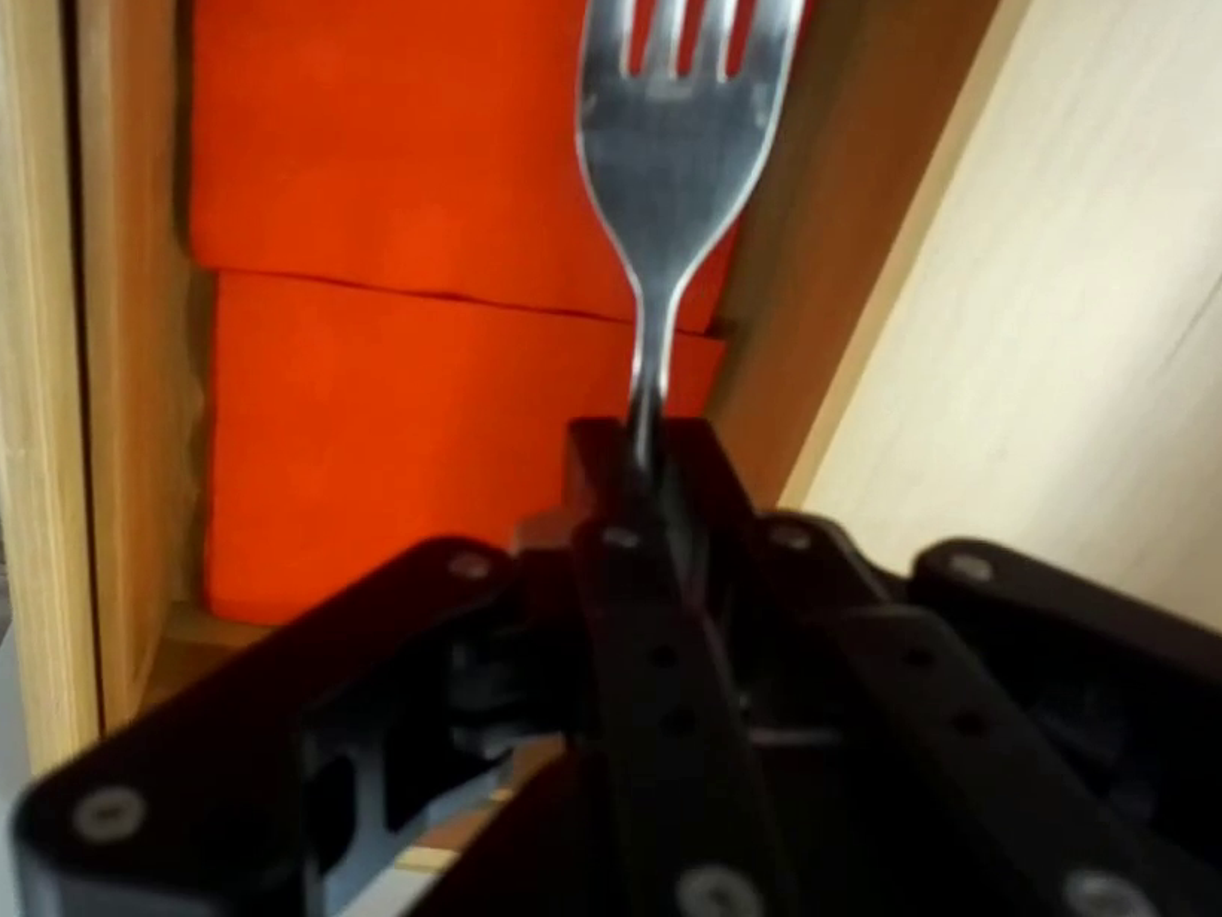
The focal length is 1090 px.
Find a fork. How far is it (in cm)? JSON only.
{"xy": [676, 122], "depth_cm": 15.3}
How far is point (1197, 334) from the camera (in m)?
0.29
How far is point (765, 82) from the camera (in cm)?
15.1
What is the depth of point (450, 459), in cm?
29.8
